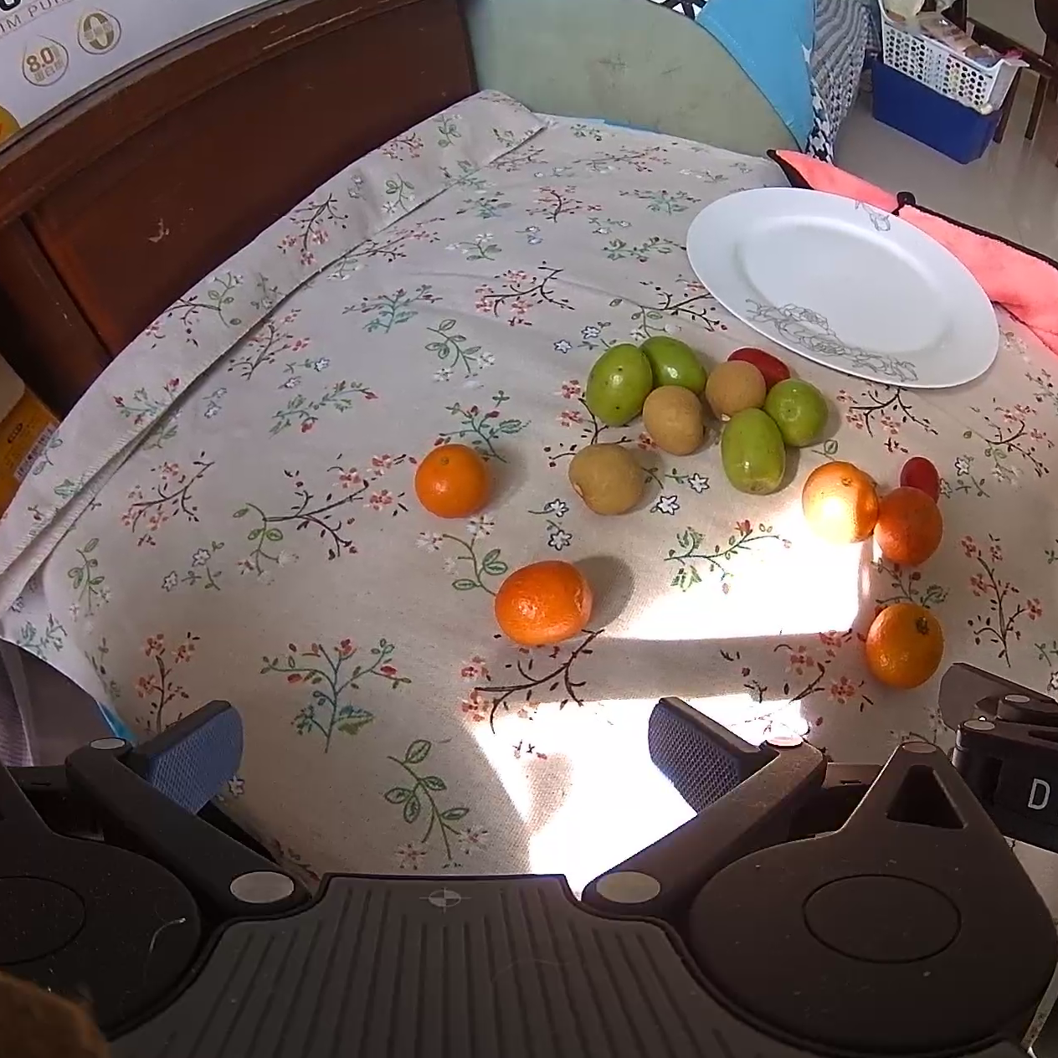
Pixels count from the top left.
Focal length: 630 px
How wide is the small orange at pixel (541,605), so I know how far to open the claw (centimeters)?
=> Probably around 3.3 cm.
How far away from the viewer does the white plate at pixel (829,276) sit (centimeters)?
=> Around 30.0 cm.
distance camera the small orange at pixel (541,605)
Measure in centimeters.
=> Around 20.4 cm.
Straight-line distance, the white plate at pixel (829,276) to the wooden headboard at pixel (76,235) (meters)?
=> About 0.436 m.
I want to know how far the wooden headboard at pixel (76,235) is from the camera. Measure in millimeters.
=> 266 mm from the camera.
